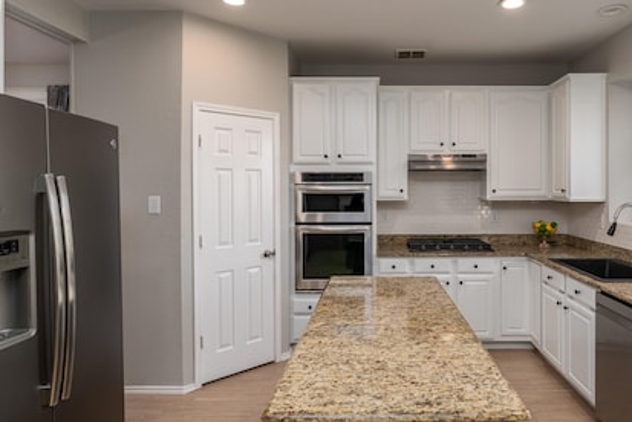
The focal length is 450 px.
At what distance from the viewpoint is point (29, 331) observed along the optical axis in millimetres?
1655

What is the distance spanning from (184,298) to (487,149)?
281 cm

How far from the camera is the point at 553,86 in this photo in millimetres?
3737

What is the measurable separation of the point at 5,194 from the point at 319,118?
264 centimetres

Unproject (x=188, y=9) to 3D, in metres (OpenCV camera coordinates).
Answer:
(-0.85, -1.39, 3.19)

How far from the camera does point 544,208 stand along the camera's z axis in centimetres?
420

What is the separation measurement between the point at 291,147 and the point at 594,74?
2.62 metres

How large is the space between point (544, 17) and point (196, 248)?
2.97 metres

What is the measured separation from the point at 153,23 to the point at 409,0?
1.78m

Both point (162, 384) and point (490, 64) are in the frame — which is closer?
point (162, 384)

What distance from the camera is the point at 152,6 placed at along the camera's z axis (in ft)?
10.4

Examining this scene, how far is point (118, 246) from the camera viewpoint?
7.35ft

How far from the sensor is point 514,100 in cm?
389

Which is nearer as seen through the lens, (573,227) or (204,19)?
(204,19)

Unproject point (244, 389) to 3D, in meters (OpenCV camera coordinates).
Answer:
(-0.48, 1.26, 3.37)

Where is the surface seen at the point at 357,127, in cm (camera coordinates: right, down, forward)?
(37, -73, 386)

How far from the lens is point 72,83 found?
339 centimetres

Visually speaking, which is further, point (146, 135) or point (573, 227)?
point (573, 227)

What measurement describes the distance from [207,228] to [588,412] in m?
2.85

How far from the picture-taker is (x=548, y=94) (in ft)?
12.6

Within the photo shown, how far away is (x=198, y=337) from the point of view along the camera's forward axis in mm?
3388
